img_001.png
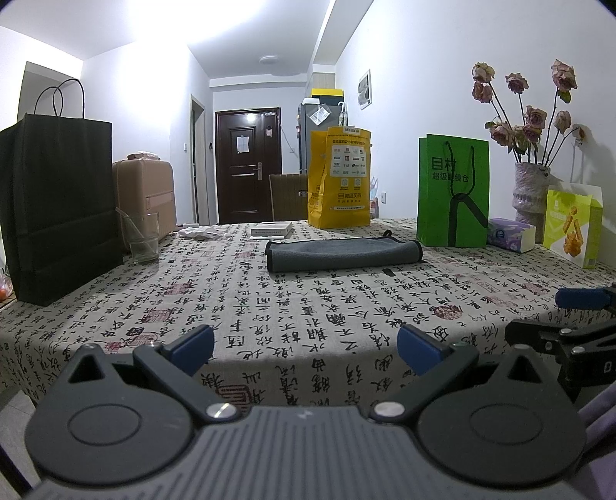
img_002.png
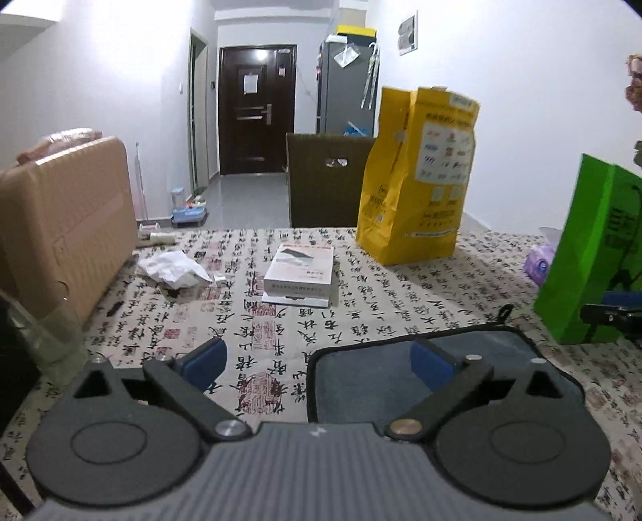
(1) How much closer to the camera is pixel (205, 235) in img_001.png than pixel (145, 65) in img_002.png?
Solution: 41.6 inches
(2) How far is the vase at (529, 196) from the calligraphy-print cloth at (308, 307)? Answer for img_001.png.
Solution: Roughly 30.1 inches
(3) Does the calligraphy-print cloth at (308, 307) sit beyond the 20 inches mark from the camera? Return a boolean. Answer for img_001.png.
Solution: False
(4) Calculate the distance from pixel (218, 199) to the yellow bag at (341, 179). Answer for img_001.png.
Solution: Roughly 180.1 inches
